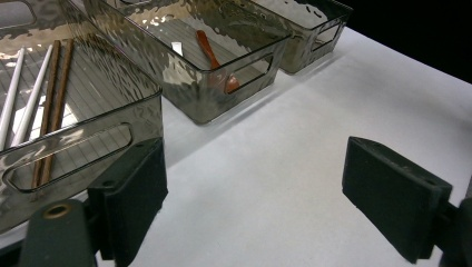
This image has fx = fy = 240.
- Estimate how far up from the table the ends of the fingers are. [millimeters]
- 124 mm
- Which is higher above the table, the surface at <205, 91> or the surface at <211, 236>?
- the surface at <205, 91>
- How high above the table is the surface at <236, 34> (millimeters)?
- 37 mm
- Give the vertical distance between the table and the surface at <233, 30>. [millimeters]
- 39 mm
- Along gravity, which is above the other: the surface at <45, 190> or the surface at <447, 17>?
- the surface at <447, 17>
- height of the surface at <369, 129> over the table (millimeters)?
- 0 mm
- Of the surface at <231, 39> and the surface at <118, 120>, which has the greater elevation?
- the surface at <118, 120>
